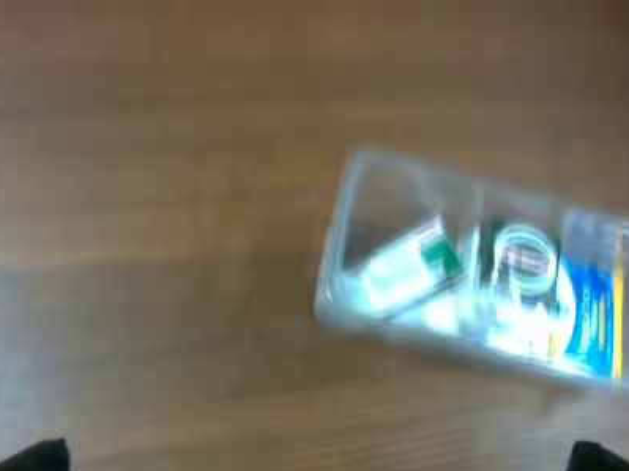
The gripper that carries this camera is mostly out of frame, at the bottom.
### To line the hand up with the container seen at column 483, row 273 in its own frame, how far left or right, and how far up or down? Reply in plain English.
Move the gripper 0.138 m to the right and 0.112 m down.

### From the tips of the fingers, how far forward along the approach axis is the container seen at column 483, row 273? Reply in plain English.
Looks like 0.329 m.

